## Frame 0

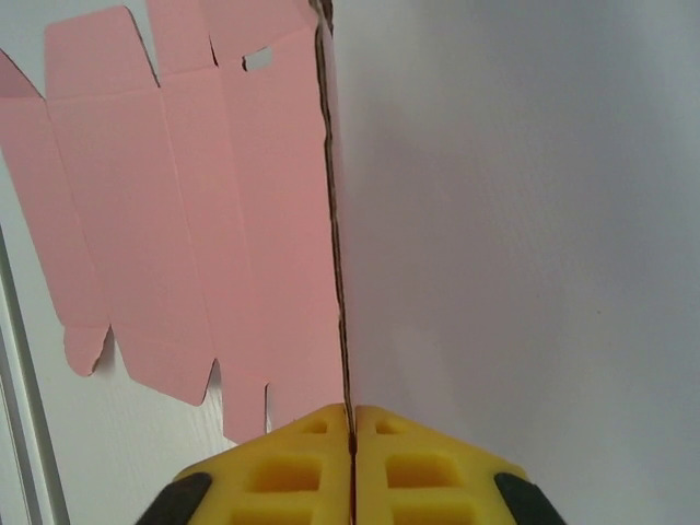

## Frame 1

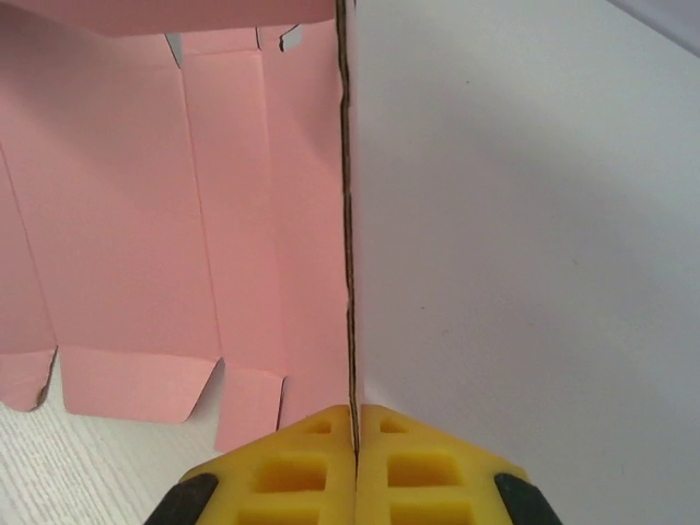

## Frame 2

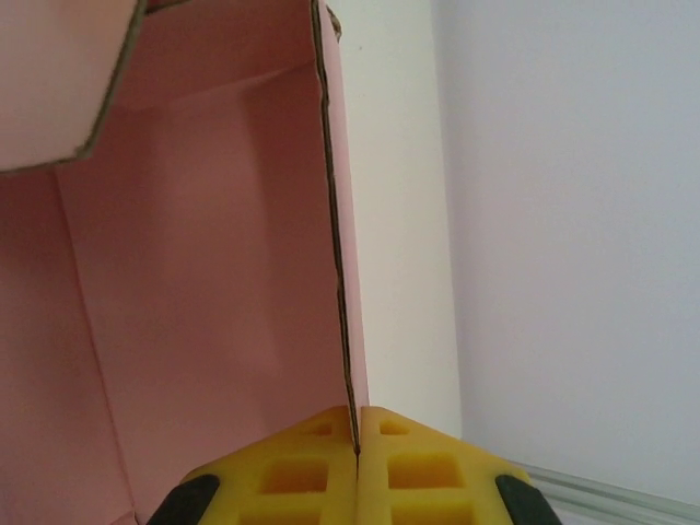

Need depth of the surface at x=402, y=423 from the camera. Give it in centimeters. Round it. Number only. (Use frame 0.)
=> 8
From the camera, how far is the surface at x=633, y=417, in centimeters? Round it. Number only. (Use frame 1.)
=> 23
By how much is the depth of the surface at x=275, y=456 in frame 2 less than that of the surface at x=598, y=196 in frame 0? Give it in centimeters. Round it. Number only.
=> 18
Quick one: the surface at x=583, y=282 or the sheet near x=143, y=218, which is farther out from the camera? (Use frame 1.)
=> surface at x=583, y=282
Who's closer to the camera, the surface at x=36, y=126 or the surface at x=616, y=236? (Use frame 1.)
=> surface at x=36, y=126
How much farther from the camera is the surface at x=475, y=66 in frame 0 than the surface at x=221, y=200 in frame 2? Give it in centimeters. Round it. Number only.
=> 13
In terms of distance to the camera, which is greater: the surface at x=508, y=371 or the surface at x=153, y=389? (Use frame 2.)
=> surface at x=508, y=371
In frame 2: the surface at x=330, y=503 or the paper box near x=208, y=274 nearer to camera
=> surface at x=330, y=503
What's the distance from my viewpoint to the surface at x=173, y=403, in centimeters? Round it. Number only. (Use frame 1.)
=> 22
